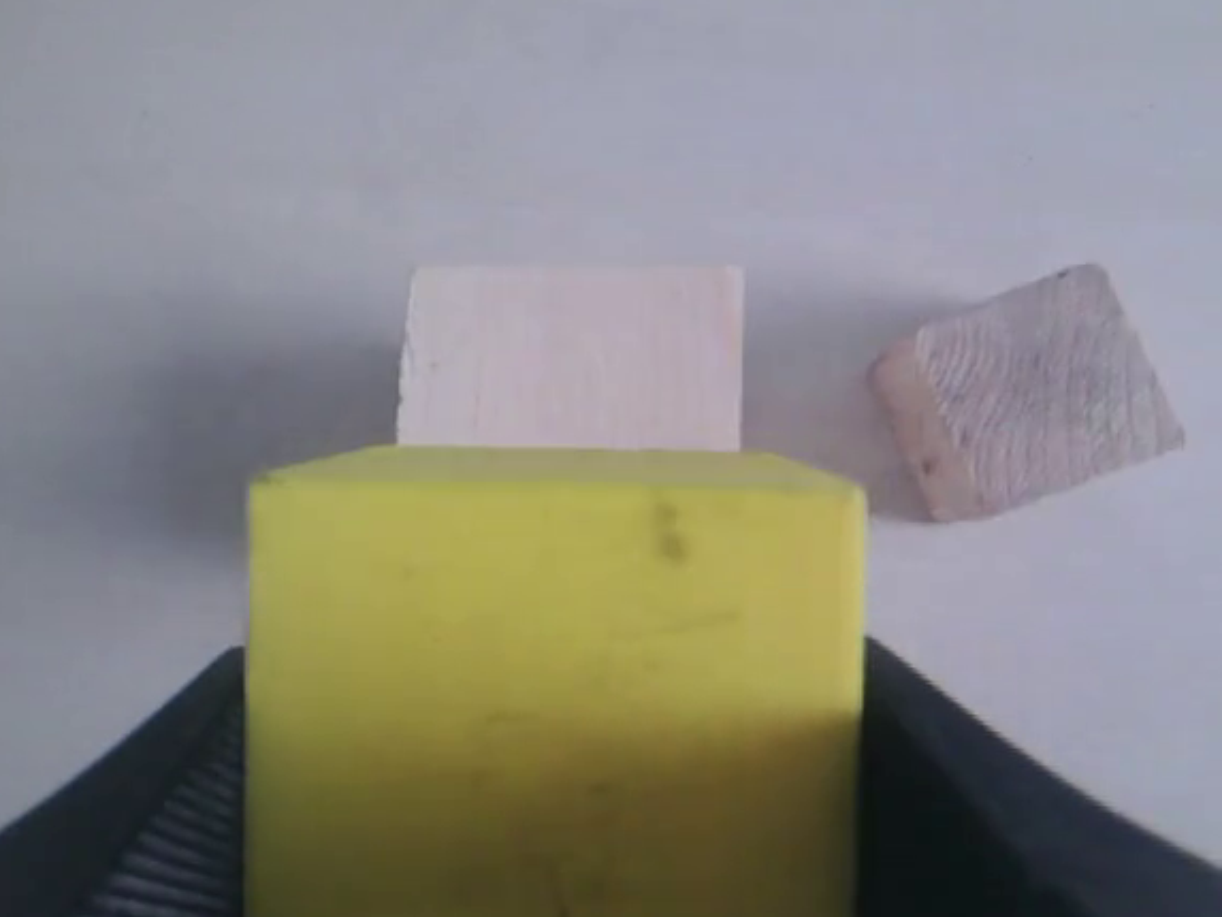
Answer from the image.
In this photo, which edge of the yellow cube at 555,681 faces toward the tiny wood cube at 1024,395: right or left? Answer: right
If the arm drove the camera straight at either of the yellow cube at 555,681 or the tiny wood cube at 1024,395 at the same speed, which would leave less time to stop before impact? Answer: the yellow cube
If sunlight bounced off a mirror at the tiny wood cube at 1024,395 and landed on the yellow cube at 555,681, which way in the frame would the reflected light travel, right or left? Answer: left
